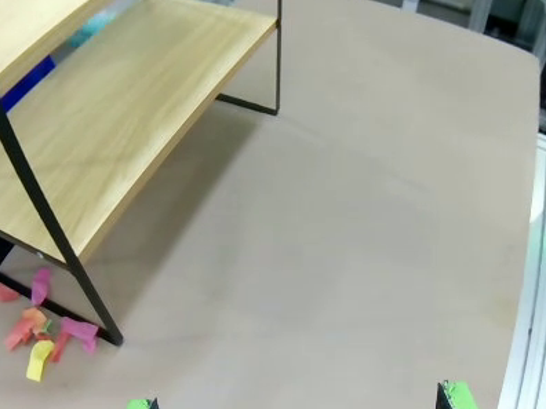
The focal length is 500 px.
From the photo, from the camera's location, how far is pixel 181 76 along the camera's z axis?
20.97 inches

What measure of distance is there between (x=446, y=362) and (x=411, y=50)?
586mm

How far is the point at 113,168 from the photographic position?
1.460 feet

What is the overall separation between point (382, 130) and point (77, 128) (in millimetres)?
434

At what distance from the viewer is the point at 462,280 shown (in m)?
0.56

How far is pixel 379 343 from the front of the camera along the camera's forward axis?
0.51 metres

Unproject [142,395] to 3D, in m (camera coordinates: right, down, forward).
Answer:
(-0.132, 0.192, 0.469)

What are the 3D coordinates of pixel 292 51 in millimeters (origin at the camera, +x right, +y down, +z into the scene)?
(35, -267, 845)

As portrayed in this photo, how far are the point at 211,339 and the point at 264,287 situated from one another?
0.279 ft

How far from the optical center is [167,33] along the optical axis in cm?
59.0

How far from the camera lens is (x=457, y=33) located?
91.5 centimetres

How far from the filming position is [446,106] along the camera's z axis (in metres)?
0.77

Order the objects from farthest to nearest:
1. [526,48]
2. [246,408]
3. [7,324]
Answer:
[526,48], [7,324], [246,408]

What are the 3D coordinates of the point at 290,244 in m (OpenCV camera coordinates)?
(0.021, 0.047, 0.593)

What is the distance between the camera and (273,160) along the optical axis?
678 mm

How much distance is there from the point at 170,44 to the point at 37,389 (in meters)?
0.42

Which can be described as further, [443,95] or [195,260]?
[443,95]

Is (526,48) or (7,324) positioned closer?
(7,324)

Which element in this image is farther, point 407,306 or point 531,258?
point 531,258

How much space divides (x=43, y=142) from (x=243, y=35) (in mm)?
269

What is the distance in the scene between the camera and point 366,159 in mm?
684

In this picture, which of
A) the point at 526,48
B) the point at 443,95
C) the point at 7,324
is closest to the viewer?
the point at 7,324

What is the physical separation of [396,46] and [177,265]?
0.58 metres
